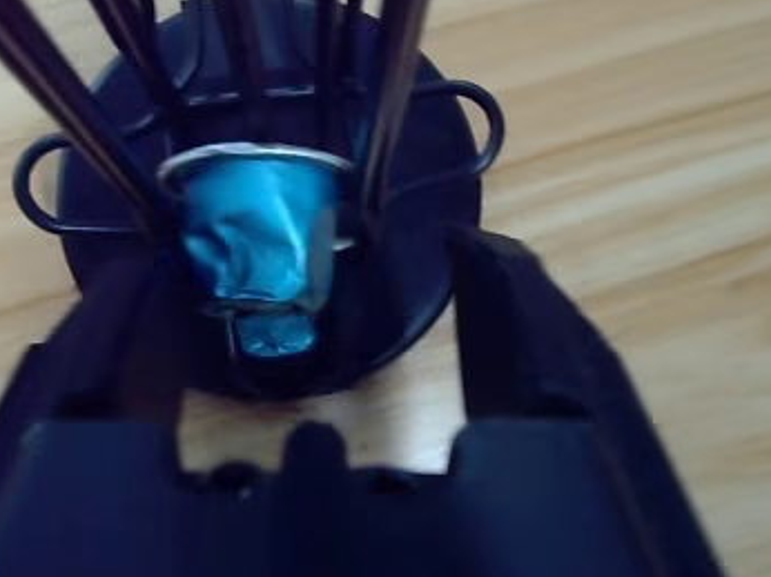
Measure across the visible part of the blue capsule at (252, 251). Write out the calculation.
True size: about 2.8 cm
Edge pixels: (184, 248), (333, 256)
Size in the image = sqrt((333 - 184)^2 + (256 - 248)^2) = 149 px
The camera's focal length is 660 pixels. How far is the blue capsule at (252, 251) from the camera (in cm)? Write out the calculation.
Distance from the camera = focal length * true size / size in the image = 660 * 2.8 / 149 = 12.4 cm
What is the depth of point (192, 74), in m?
0.173
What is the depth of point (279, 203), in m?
0.118
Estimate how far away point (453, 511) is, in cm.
5.7
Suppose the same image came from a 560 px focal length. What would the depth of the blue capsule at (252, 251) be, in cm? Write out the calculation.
Distance from the camera = focal length * true size / size in the image = 560 * 2.8 / 149 = 10.5 cm
